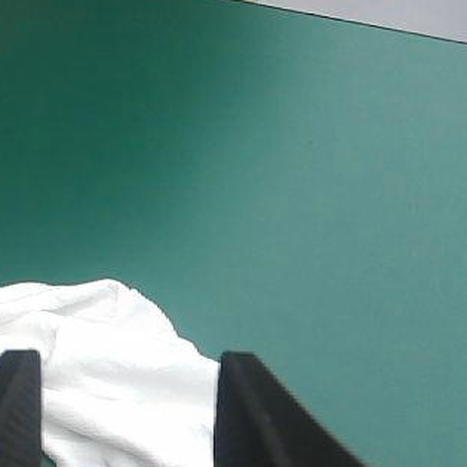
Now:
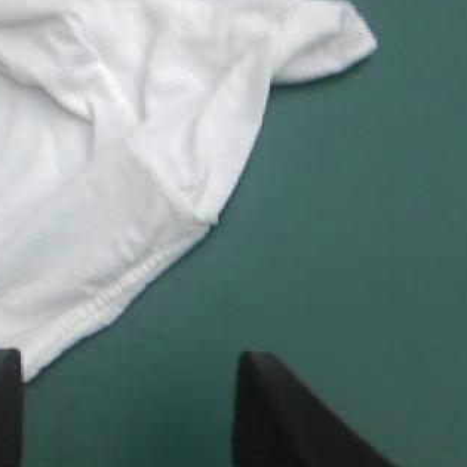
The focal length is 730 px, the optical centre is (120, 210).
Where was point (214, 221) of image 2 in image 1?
out of view
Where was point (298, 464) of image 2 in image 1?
on the gripper
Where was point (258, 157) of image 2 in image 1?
hidden
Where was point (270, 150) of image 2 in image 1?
hidden
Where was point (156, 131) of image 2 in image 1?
[187, 380]
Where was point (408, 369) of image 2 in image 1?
out of view
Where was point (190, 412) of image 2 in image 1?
out of view
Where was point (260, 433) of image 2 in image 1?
on the gripper
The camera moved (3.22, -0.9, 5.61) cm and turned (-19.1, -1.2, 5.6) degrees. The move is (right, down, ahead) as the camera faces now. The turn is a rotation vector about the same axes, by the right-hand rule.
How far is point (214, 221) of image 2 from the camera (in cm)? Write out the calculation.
In image 1: out of view, so can't triangulate
Depth ~ 36.9 cm
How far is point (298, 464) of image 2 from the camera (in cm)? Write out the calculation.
In image 1: it moves with the camera, so can't triangulate
Depth ~ 8.6 cm
